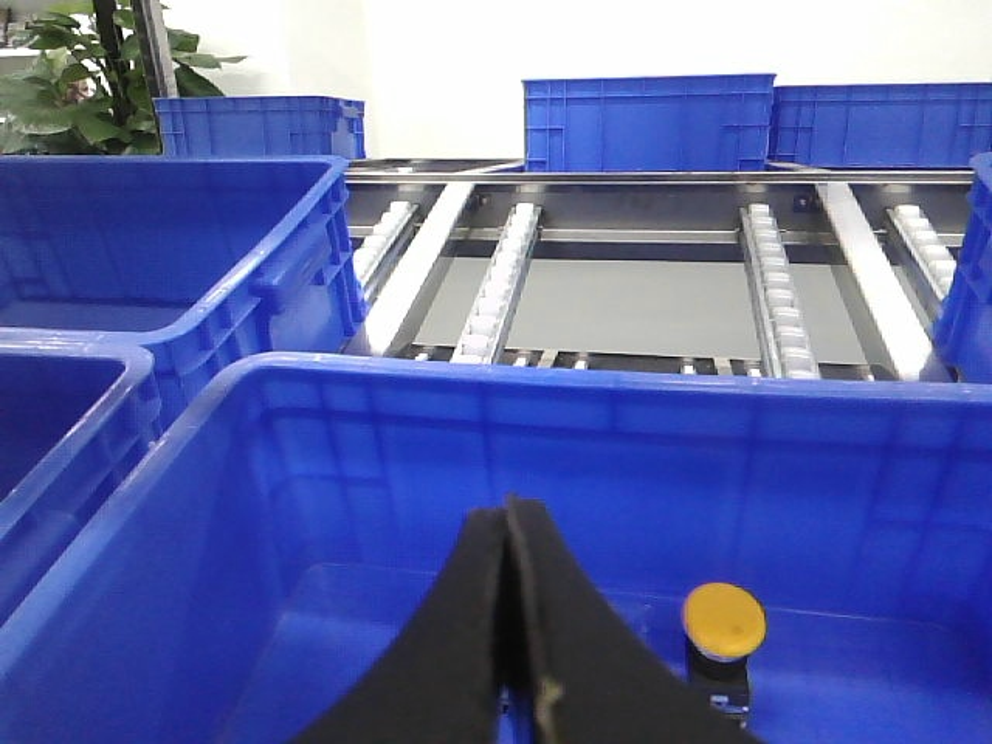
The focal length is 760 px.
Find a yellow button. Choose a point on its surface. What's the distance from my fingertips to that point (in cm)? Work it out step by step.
Where the fingertips would meet: at (510, 563), depth ≈ 11.7 cm
Yellow button: at (724, 623), depth ≈ 36.5 cm
Ahead = object depth - fingertip depth = 36.5 - 11.7 = 24.8 cm
Right of the fingertips ≈ 10.8 cm
Down from the fingertips ≈ 9.6 cm
Straight-line distance = √(ahead² + right² + down²) = √(24.8² + 10.8² + 9.6²) = 28.7 cm
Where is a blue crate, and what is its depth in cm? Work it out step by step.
Pixel: (704, 123)
Opposite edges: (526, 124), (769, 122)
Size in pixels = √((769 - 526)² + (124 - 122)²) = 243 px
Real size ≈ 42.8 cm
Distance = focal length · real size / size in pixels = 760 · 42.8 / 243 = 133.9 cm
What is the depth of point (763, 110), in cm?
133.8
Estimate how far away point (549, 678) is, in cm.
7.1
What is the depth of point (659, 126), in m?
1.38
